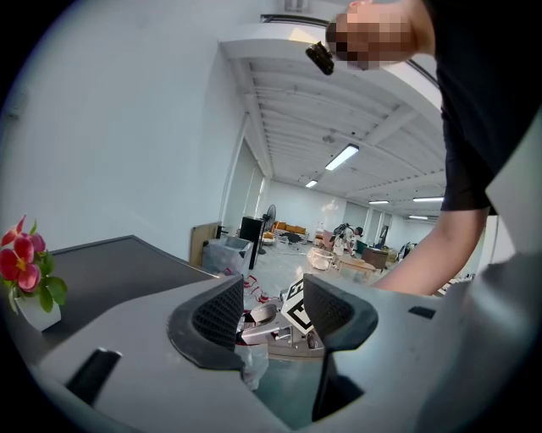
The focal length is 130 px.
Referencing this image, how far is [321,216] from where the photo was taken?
5004mm

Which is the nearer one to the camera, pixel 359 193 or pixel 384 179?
pixel 384 179

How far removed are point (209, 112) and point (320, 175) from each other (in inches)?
165.12

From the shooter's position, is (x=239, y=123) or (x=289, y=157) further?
(x=289, y=157)

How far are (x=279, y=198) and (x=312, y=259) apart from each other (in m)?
2.717

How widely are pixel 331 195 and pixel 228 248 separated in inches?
186.77

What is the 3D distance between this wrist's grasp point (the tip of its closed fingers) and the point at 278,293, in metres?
2.189

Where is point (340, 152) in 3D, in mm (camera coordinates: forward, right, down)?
(2019, 1202, -1113)

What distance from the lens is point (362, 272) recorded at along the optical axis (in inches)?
135.01

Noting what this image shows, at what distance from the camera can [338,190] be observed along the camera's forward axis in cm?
509.7

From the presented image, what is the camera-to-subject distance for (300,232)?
5.083 m

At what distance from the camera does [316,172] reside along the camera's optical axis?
4.361m

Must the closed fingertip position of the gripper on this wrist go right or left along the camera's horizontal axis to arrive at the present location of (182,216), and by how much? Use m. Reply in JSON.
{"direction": "left", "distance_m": 0.814}

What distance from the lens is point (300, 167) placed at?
164.94 inches

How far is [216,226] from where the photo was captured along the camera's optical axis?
1.635 meters

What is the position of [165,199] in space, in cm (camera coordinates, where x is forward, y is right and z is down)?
(75.5, -78.4, -10.8)

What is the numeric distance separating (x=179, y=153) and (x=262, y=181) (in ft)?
14.119

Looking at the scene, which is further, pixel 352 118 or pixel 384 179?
pixel 384 179

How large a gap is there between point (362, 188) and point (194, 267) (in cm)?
559.7

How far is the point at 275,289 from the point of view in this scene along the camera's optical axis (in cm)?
201.0

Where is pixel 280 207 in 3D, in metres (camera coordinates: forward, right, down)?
(5.150, 0.267, -0.265)

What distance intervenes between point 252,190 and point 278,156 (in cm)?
134.1

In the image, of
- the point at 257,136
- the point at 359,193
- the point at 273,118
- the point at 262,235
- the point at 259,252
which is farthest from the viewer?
the point at 359,193

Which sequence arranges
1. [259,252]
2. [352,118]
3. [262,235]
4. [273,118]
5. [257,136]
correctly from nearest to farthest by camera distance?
[352,118], [273,118], [257,136], [262,235], [259,252]

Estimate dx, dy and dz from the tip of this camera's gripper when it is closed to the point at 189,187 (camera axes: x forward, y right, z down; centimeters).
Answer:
(87.9, -75.4, -29.0)

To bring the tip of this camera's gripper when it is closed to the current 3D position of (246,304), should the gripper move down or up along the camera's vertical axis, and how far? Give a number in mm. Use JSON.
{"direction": "down", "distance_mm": 632}

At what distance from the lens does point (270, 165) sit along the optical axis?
4.489 meters
